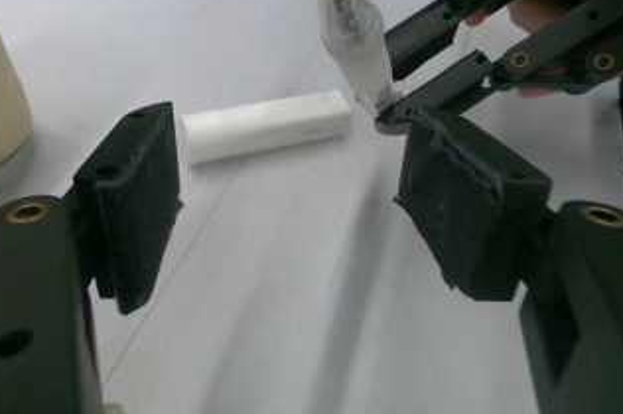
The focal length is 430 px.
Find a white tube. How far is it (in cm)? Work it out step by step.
Position in the image: (304, 119)
Endpoints: (261, 104), (268, 149)
Span in pixels = sqrt((268 - 261)^2 + (149 - 104)^2) = 46 px
Physical span: about 2.3 cm
Distance from the camera = focal length * physical span / span in pixels = 430 * 2.3 / 46 = 21.5 cm
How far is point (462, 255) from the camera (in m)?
0.087
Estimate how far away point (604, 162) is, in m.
0.250
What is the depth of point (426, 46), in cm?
14.9
